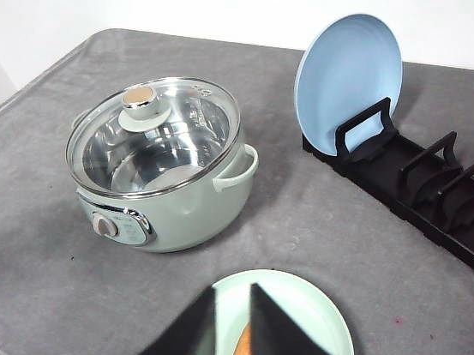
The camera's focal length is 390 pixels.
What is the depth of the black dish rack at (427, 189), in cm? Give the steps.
Real size: about 13.2 cm
Edges: (397, 215), (456, 133)
Size in the image = sqrt((456 - 397)^2 + (215 - 133)^2) = 101 px
Depth = focal length * real size / size in the image = 390 * 13.2 / 101 = 51.0 cm
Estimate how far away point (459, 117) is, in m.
0.64
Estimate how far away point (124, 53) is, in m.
0.97
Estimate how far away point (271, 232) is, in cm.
55.4
